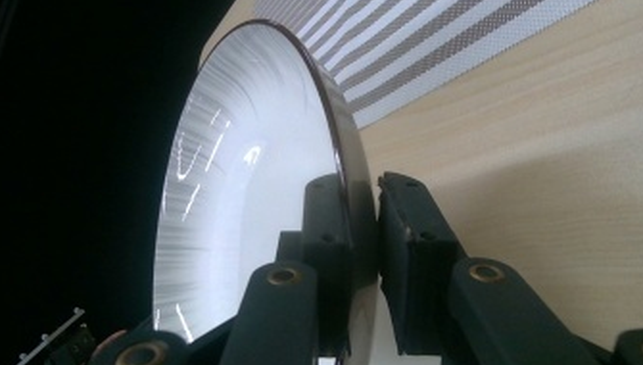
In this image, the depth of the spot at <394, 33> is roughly 29.3 centimetres.
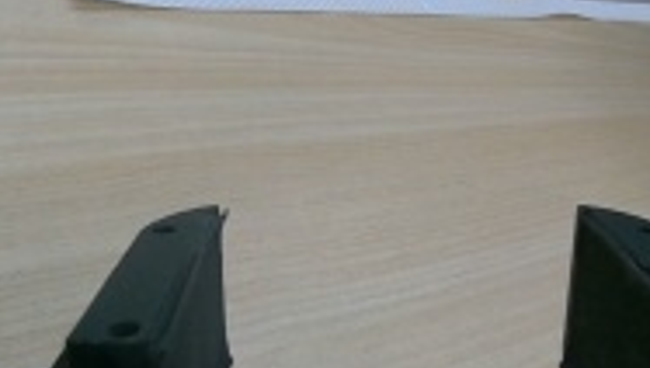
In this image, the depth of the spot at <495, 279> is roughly 21.1 centimetres.
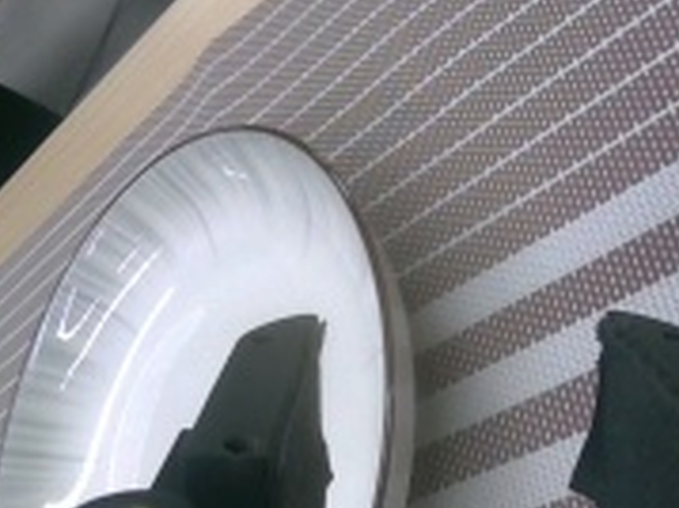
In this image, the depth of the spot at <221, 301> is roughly 26.3 centimetres.
